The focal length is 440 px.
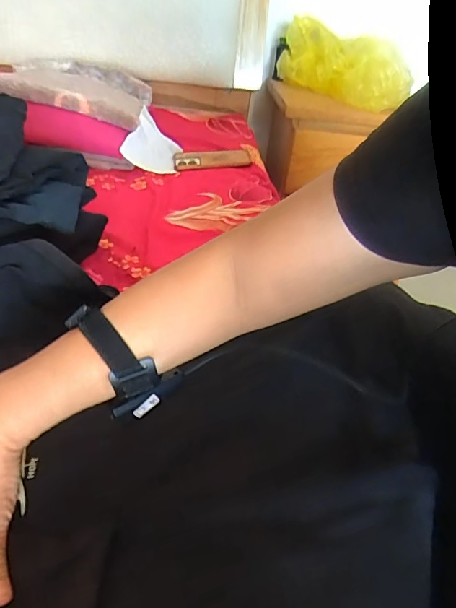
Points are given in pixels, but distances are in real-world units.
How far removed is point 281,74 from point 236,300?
1081 mm

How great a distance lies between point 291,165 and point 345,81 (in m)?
0.217

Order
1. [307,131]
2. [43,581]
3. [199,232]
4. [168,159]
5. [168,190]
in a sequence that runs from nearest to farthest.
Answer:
[43,581]
[199,232]
[168,190]
[168,159]
[307,131]

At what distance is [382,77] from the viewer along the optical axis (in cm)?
107.3

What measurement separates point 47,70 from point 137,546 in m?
0.967

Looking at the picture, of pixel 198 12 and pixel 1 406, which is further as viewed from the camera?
pixel 198 12

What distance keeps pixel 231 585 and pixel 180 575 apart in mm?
36

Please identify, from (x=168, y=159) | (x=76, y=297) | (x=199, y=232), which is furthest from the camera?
(x=168, y=159)

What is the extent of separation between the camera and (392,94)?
1.049 metres

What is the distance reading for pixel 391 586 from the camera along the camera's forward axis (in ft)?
0.995

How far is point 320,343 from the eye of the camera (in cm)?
50.1

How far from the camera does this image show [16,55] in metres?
1.069

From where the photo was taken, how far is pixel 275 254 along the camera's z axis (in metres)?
0.319

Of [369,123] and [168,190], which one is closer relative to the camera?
[168,190]

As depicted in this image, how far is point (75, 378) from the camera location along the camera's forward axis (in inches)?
12.84

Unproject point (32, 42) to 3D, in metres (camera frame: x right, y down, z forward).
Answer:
(-0.463, -0.619, 1.053)

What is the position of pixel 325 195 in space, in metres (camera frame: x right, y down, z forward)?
(0.065, -0.072, 0.294)

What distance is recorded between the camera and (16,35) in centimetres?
103.1

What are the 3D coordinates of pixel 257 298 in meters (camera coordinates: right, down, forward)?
(0.022, -0.004, 0.338)

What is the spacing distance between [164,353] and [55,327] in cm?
19.9

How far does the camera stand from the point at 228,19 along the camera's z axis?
1094 millimetres

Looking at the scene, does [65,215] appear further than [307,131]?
No

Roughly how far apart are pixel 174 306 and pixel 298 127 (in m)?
0.831
